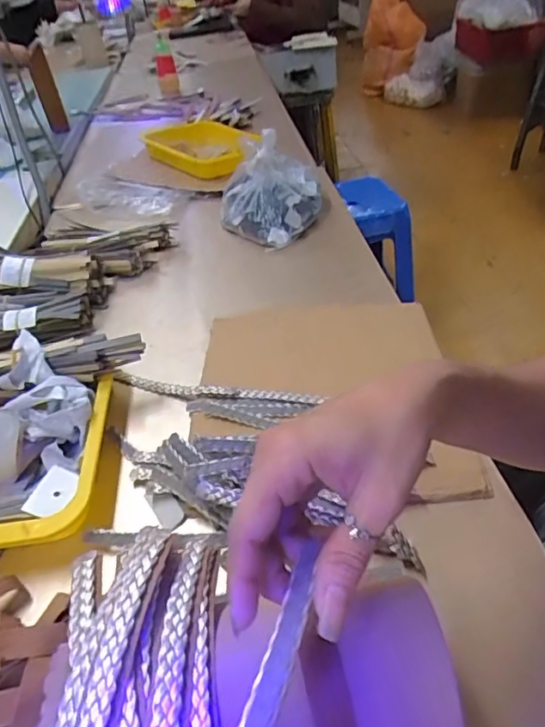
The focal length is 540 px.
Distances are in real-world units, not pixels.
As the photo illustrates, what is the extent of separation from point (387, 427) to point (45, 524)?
0.315m

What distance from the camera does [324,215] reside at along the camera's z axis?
86.6cm

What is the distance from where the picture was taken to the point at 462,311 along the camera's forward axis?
6.711 feet

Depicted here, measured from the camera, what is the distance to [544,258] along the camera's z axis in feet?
7.018

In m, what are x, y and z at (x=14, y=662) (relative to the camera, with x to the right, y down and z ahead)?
(-0.176, 0.204, 0.370)

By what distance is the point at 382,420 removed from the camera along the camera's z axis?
24.4 centimetres

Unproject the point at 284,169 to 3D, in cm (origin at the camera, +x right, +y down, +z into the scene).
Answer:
(2.0, -30.7, 85.8)

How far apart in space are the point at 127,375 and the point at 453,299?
170.2 cm

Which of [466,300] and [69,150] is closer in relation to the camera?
[69,150]

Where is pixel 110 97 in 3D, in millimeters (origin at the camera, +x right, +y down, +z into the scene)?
(-501, -822, 1676)

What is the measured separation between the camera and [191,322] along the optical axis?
704 mm

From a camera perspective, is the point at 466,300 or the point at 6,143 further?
the point at 466,300

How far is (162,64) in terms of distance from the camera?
1664 millimetres

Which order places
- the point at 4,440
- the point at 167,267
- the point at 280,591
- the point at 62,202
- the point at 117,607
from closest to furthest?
the point at 280,591
the point at 117,607
the point at 4,440
the point at 167,267
the point at 62,202

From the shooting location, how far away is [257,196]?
0.839 meters

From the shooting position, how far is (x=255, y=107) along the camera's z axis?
1.377m

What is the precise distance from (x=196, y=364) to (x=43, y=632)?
327 millimetres

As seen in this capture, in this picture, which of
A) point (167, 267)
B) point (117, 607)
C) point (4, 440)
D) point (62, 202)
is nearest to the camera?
point (117, 607)

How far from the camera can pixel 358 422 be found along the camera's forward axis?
0.795 ft

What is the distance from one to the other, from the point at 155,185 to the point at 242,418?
643 mm

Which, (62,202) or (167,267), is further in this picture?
(62,202)

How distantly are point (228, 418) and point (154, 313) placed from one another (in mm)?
243

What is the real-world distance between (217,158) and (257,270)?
0.354 m
